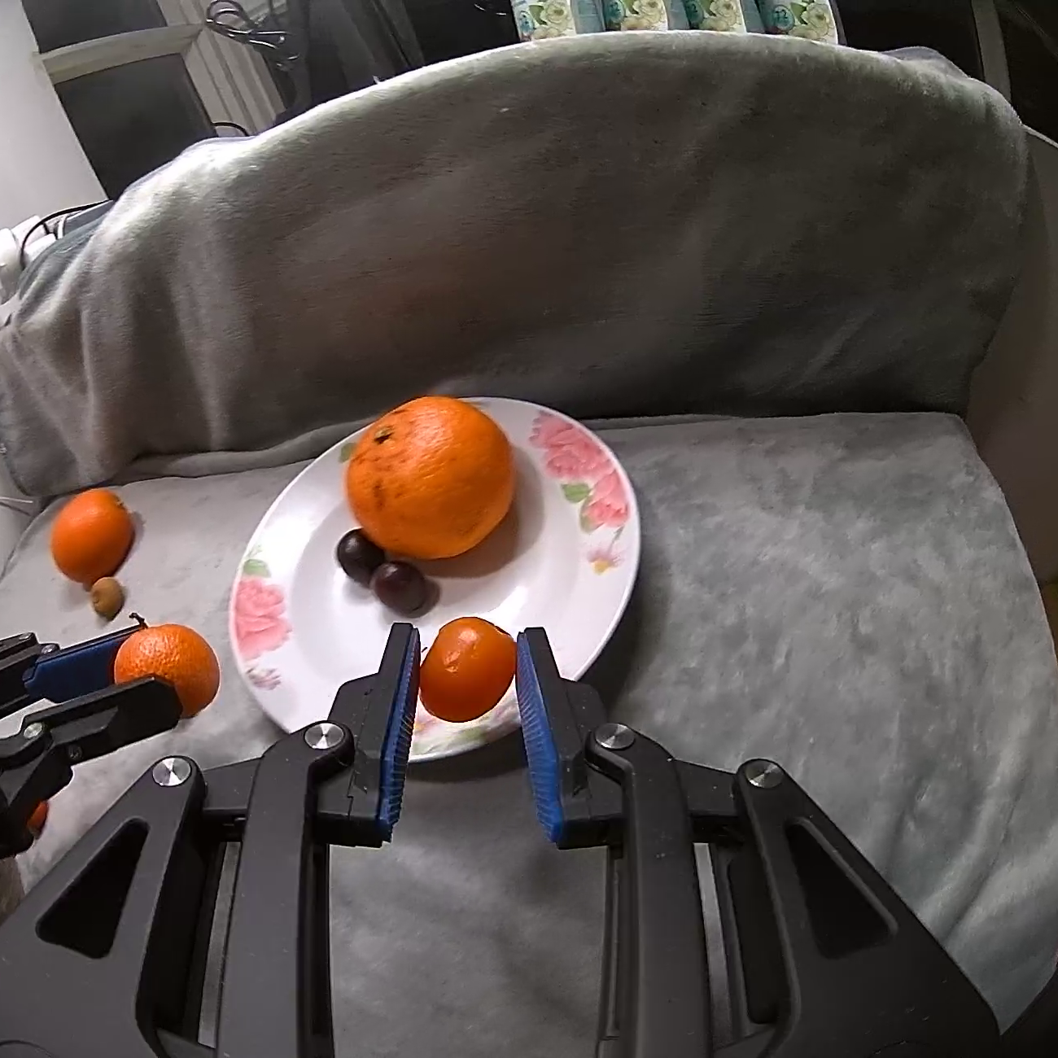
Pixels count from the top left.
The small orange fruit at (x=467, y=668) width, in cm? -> 2.2 centimetres
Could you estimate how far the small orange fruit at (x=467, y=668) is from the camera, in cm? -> It's about 11.6 centimetres away.
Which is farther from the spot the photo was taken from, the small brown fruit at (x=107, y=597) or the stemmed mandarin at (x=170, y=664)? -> The small brown fruit sits farther back.
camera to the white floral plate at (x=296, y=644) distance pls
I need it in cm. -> The depth is 20.2 centimetres.
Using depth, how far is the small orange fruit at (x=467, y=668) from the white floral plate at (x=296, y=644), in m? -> Close to 0.114 metres.
